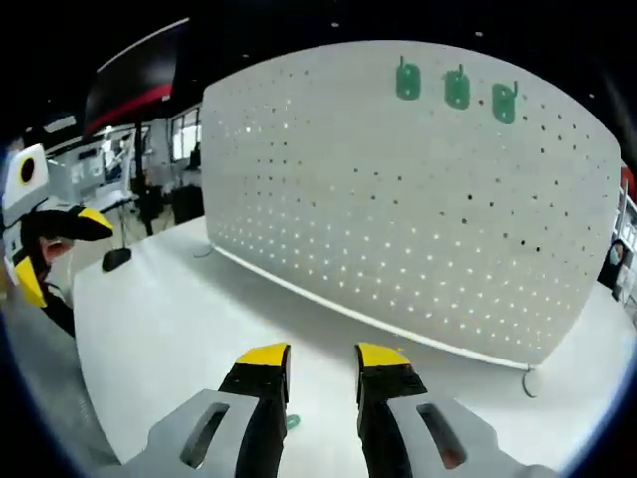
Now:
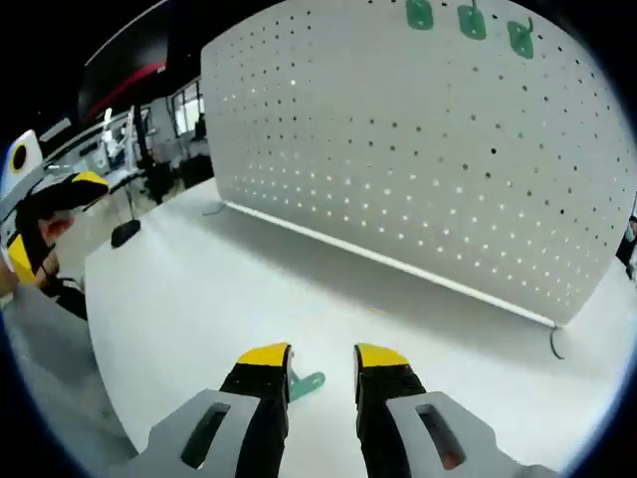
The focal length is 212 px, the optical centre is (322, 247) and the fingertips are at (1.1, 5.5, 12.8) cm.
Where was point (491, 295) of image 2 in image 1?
[462, 348]
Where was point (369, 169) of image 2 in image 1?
[348, 236]
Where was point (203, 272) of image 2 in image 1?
[191, 314]
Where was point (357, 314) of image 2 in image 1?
[330, 363]
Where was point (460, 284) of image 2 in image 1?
[431, 338]
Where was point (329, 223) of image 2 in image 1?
[309, 280]
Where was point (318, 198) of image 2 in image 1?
[300, 257]
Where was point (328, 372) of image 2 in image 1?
[302, 416]
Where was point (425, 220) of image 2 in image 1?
[398, 283]
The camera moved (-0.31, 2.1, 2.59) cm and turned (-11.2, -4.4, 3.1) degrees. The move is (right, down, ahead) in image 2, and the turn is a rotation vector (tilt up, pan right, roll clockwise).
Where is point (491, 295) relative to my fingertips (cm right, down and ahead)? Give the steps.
Same point in image 1: (462, 348)
Lens distortion: too large to triangulate
Depth by eye ≈ 20.4 cm
Right of the camera ≈ 22.0 cm
Down from the camera ≈ 6.3 cm
From the fingertips = (right, down, depth) − fingertips = (22.0, 6.3, 20.4) − (1.1, 5.5, 12.8) = (20.9, 0.8, 7.6) cm
Would the fingertips close on that exact spot? no
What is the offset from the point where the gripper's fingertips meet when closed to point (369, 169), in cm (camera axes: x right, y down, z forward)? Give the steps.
Same point in image 1: (348, 236)
Lens distortion: too large to triangulate
Depth by eye ≈ 22.1 cm
Right of the camera ≈ 5.3 cm
Down from the camera ≈ -8.6 cm
From the fingertips = (right, down, depth) − fingertips = (5.3, -8.6, 22.1) − (1.1, 5.5, 12.8) = (4.2, -14.1, 9.3) cm
Would the fingertips close on that exact spot? no
